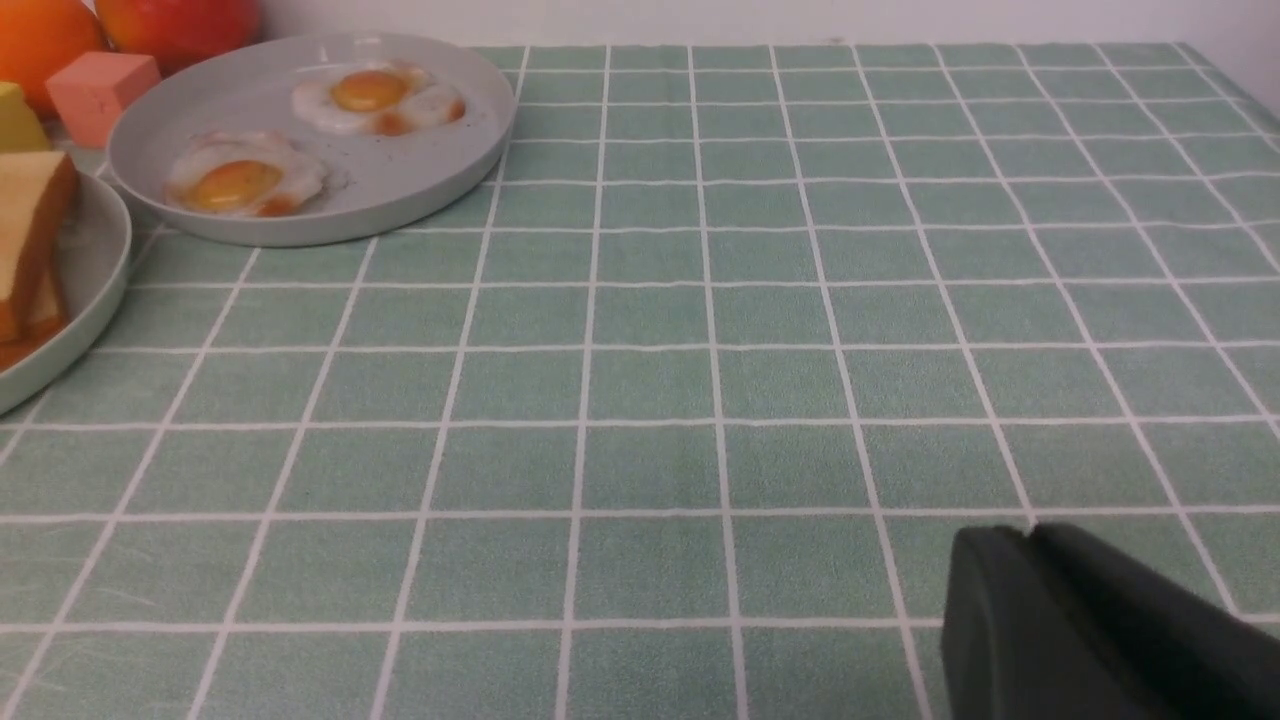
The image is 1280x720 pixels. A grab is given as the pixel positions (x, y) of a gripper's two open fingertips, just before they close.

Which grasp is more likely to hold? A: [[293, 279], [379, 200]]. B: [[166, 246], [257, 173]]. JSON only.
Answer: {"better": "A", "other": "off_balance"}

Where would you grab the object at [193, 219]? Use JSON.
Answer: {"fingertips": [[312, 208], [324, 279]]}

